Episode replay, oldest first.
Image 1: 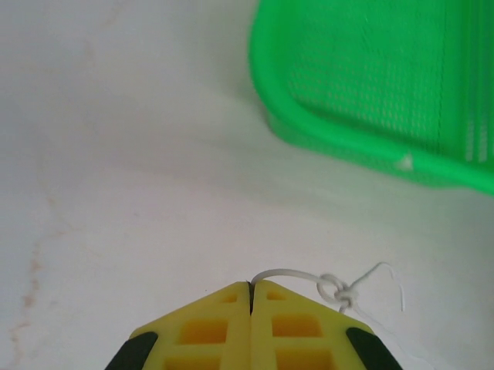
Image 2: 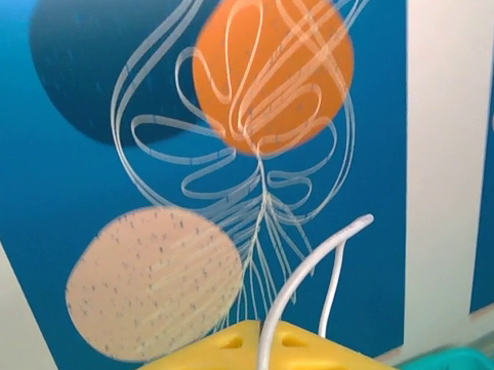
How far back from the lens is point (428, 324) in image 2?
Approximately 22.5 in.

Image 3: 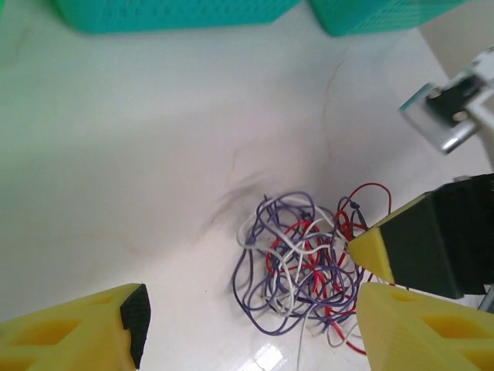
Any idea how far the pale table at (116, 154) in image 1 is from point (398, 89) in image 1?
Roughly 11.2 in in a straight line.

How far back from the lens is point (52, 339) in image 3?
Somewhere near 2.7 in.

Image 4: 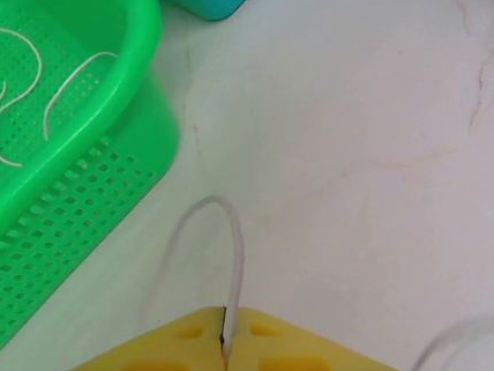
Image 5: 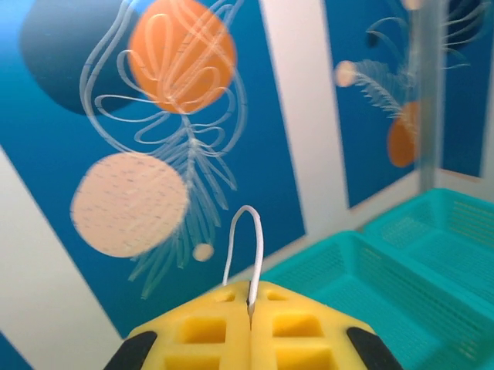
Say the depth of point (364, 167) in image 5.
Somewhere near 27.6 in.

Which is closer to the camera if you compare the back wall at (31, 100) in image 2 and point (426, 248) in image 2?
That would be the back wall at (31, 100) in image 2.

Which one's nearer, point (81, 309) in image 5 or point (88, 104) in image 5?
Point (88, 104) in image 5, I think.

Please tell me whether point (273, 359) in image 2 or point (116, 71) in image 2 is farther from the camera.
Point (116, 71) in image 2.

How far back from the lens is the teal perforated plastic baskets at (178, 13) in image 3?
Maybe 8.8 in.

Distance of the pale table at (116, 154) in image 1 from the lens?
9.9 in from the camera.

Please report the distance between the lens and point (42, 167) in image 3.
7.2 in from the camera.

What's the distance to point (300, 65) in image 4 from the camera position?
10.5 in.

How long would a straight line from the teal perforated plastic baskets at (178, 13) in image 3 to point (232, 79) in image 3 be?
Around 2.7 in, point to point.

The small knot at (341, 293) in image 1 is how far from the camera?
I'd say 10.1 in.

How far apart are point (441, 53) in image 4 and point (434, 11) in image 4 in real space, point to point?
Approximately 1.2 in.

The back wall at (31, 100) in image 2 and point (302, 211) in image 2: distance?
roughly 10.7 in

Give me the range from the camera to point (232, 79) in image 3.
Somewhere near 10.6 in.

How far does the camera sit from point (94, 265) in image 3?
7.1 in or so.

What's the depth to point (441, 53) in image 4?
The depth is 9.3 in.

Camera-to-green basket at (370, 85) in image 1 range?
I'd estimate 12.2 in.

